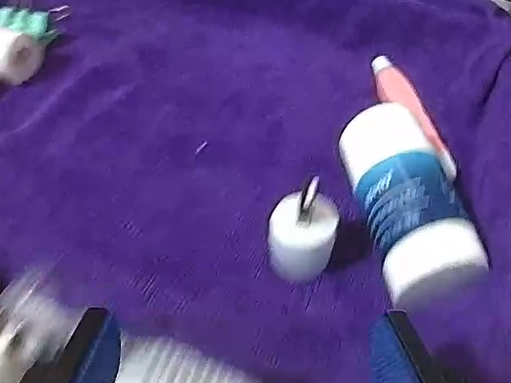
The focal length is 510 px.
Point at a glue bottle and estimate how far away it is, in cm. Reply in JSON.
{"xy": [423, 232], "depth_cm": 16.1}
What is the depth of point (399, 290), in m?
0.16
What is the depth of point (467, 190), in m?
0.21
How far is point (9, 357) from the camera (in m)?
0.15
